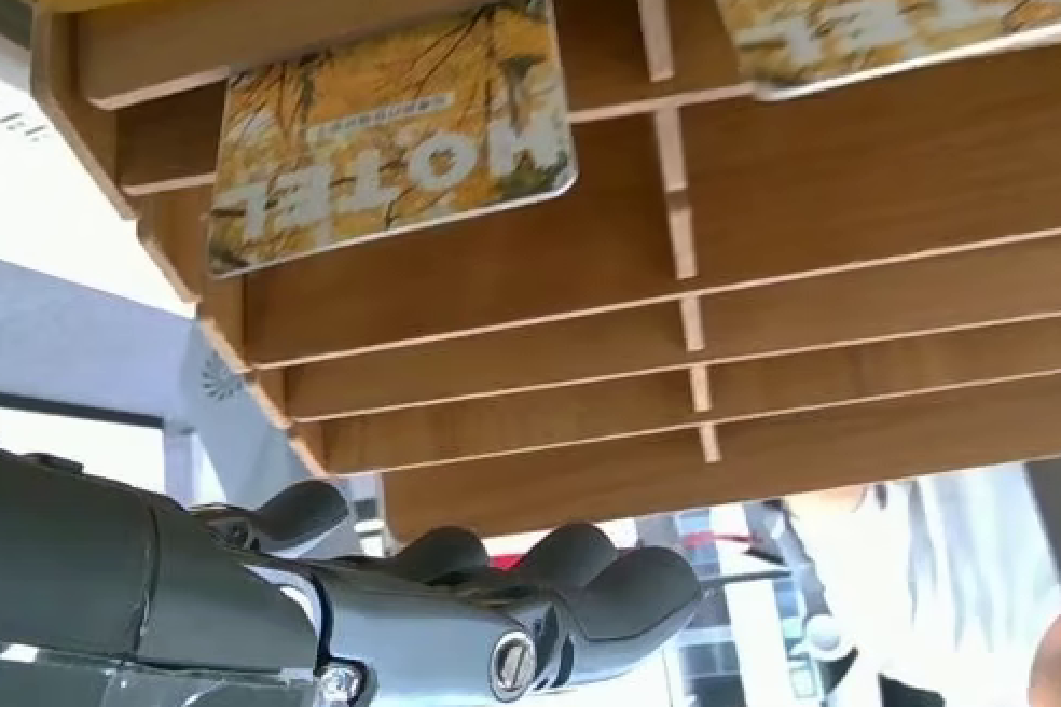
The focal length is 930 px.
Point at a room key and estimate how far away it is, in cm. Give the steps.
Pixel: (389, 139)
Edge pixels: (217, 175), (564, 91)
Apparent size = sqrt((564 - 217)**2 + (175 - 91)**2) = 357 px
True size ~ 5.5 cm
Depth = focal length * true size / apparent size = 930 * 5.5 / 357 = 14.3 cm
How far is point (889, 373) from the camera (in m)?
0.231
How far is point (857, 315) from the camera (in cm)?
21.1
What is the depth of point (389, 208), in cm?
13.1
